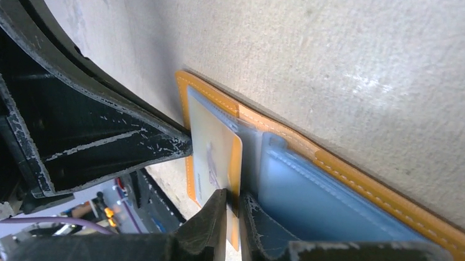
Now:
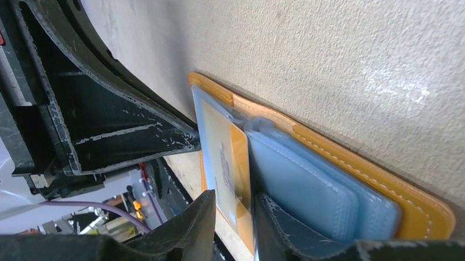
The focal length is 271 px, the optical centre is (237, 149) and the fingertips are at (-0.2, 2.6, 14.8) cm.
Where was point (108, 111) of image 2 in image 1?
[83, 119]
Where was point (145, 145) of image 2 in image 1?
[128, 154]
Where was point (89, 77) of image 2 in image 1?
[60, 80]
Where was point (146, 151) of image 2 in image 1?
[129, 161]
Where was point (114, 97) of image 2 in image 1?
[90, 102]
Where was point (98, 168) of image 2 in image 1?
[75, 186]
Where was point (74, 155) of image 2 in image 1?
[45, 174]
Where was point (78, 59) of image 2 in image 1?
[44, 58]
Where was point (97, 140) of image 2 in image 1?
[72, 153]
